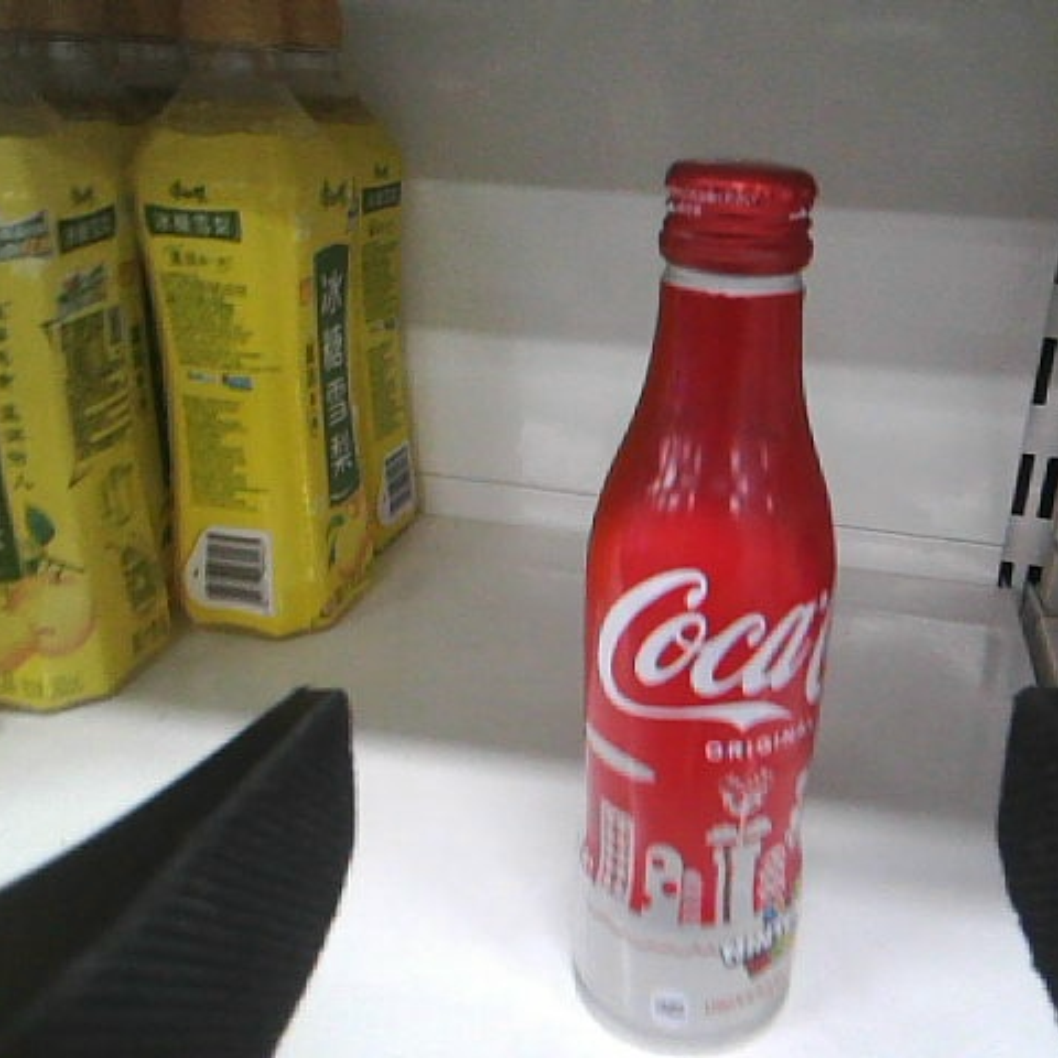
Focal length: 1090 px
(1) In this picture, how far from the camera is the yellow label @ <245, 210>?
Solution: 34 cm
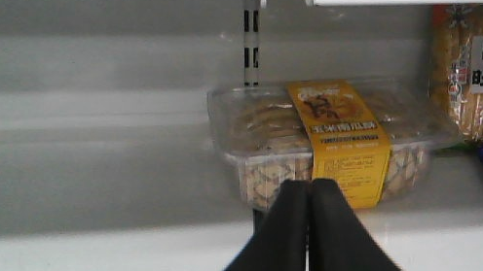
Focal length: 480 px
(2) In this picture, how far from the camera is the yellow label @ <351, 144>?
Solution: 44 cm
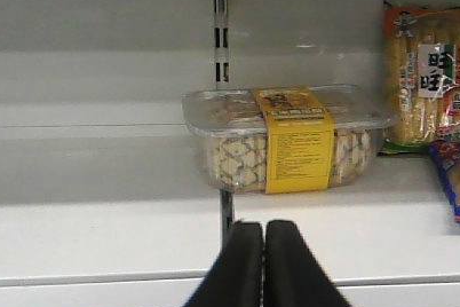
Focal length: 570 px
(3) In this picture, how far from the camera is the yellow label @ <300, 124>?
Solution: 60 cm
